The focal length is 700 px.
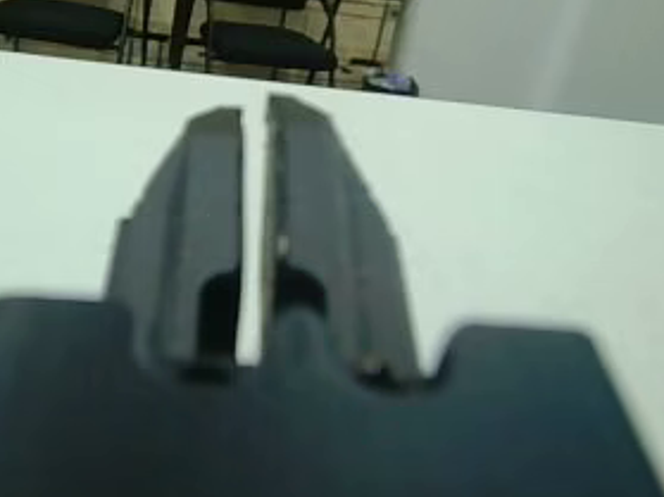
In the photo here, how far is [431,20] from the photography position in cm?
255.5

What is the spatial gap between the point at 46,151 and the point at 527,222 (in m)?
0.302

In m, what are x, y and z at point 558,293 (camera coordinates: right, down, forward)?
(0.112, 0.022, 0.373)

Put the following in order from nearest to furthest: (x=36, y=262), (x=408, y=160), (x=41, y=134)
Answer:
(x=36, y=262) < (x=41, y=134) < (x=408, y=160)

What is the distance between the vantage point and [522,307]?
351mm

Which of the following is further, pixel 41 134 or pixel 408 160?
pixel 408 160

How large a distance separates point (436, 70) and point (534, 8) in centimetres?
39.9

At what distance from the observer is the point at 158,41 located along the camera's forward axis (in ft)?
7.941

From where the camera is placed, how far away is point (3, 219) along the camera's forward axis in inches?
12.92

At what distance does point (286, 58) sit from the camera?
226.0cm

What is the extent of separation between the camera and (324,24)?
2.513 meters

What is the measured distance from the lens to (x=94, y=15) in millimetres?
2141

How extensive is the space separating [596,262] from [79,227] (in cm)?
28.2

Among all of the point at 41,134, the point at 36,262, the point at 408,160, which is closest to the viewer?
the point at 36,262

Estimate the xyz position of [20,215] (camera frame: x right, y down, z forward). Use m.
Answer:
(-0.155, -0.016, 0.334)

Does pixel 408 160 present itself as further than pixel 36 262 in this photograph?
Yes

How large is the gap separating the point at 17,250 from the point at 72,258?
25mm

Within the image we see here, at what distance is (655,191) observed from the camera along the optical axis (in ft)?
1.833

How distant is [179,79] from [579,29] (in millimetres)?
2344

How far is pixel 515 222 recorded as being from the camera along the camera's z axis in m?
0.450

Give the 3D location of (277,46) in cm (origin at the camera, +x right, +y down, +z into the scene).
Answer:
(-18.0, -67.6, 229.2)

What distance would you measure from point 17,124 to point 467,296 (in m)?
0.309
